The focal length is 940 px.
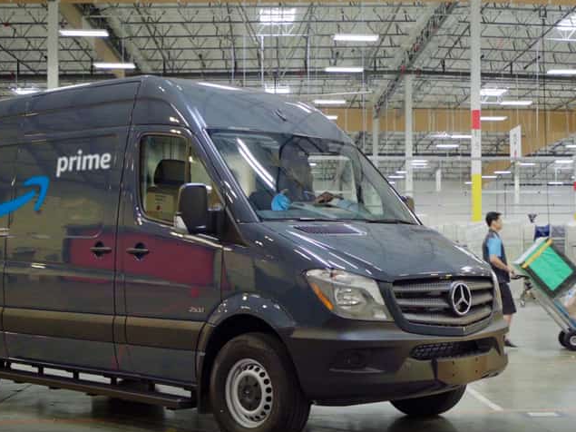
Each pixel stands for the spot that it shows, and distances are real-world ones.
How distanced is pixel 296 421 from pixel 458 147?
147ft

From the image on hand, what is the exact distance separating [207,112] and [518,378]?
4.36 m

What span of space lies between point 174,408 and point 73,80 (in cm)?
2973

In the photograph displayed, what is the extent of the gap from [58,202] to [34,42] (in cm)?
2611

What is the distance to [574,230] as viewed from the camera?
2104cm

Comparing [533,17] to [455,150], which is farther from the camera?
[455,150]

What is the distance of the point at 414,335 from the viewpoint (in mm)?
5531

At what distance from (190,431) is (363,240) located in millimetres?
1928

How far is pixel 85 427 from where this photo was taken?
271 inches

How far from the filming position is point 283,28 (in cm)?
2944

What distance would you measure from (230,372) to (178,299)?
63 cm

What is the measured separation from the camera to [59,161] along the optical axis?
727 centimetres

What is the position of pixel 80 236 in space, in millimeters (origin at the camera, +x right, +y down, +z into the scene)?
(-1474, 142, 6896)

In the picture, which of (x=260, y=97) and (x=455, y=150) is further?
(x=455, y=150)

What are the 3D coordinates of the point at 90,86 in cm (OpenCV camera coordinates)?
(-148, -98, 722)

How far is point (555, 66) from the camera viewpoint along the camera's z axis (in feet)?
113

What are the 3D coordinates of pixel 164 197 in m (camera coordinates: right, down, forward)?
(-0.83, -0.13, 6.48)

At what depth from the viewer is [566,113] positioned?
40.5 metres

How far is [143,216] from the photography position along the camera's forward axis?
21.3 ft

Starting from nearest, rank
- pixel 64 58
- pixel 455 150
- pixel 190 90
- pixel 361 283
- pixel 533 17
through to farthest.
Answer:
pixel 361 283
pixel 190 90
pixel 533 17
pixel 64 58
pixel 455 150

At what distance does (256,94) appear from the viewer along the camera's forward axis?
274 inches

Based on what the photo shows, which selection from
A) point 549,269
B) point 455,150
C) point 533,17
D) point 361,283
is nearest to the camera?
point 361,283

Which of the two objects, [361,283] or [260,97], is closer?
[361,283]
